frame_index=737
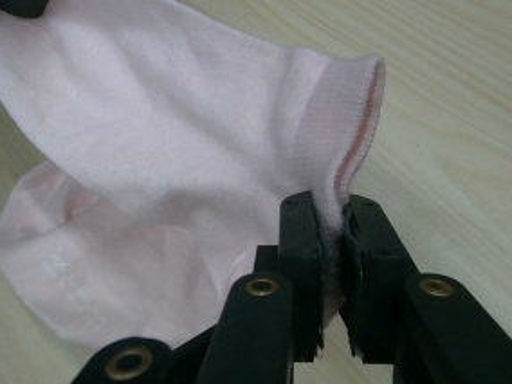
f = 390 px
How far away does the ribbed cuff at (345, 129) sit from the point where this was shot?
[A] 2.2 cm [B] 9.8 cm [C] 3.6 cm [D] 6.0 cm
[B]
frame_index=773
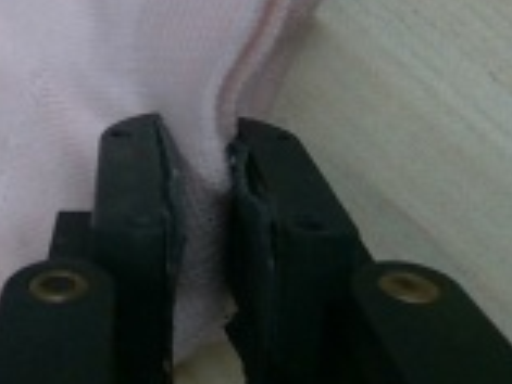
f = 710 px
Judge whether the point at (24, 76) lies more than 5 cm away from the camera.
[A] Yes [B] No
[A]
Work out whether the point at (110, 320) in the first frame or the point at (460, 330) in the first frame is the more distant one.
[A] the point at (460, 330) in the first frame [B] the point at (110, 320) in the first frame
[B]
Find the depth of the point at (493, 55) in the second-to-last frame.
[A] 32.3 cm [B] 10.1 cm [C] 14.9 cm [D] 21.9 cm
[D]
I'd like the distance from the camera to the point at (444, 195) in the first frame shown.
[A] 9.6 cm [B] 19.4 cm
[B]
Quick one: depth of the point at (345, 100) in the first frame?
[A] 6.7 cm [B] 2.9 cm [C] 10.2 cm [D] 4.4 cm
[C]
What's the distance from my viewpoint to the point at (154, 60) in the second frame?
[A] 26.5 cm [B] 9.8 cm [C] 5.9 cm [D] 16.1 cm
[B]
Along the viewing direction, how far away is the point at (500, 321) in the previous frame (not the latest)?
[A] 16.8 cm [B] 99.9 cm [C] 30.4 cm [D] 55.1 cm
[A]
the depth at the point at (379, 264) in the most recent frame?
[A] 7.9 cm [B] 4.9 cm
[A]
